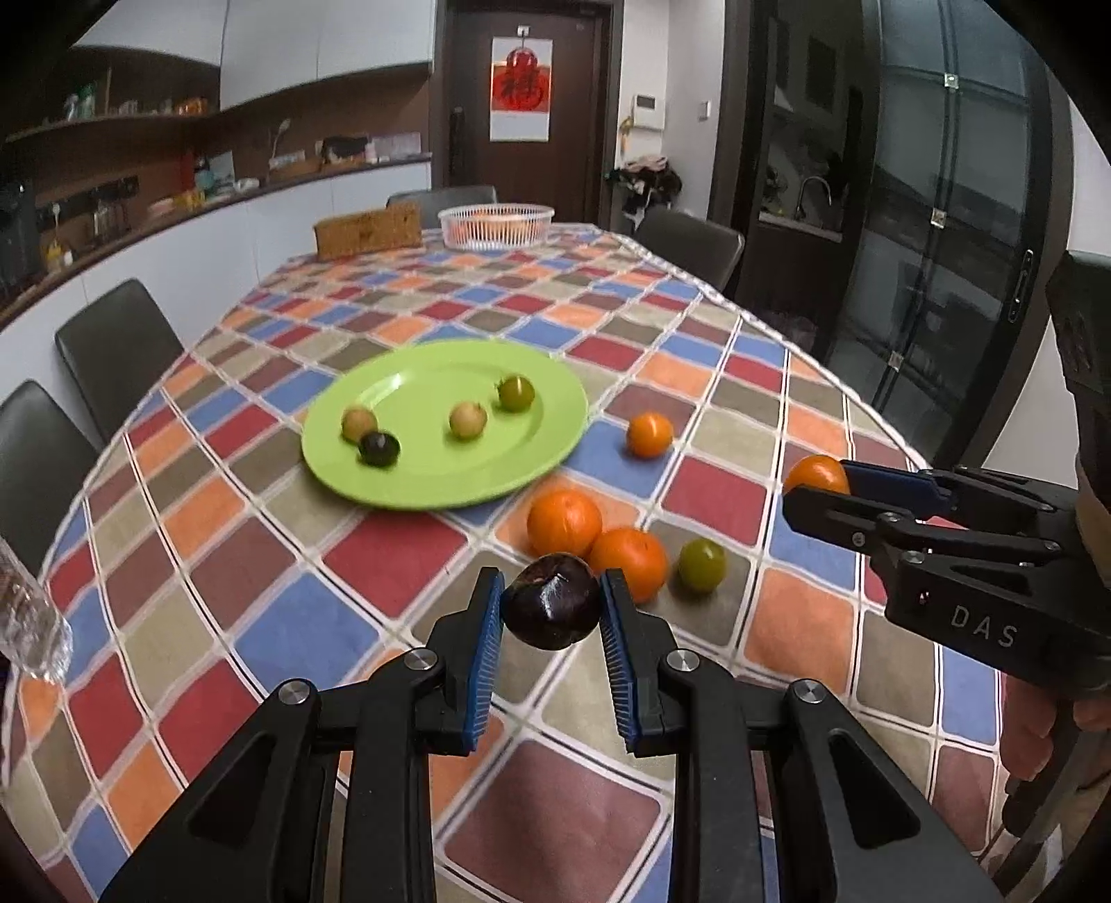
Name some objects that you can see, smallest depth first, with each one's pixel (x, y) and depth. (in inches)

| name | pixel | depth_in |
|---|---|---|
| green round fruit | [702, 562] | 8.2 |
| black round fruit | [376, 449] | 10.4 |
| light brown round fruit | [357, 421] | 11.0 |
| light brown round fruit | [467, 419] | 11.4 |
| green round fruit | [516, 394] | 12.6 |
| green plate | [412, 391] | 13.8 |
| dark gray chair | [710, 252] | 26.6 |
| white plastic basket | [498, 226] | 31.3 |
| brown woven basket | [397, 226] | 32.1 |
| dark gray chair | [431, 203] | 43.3 |

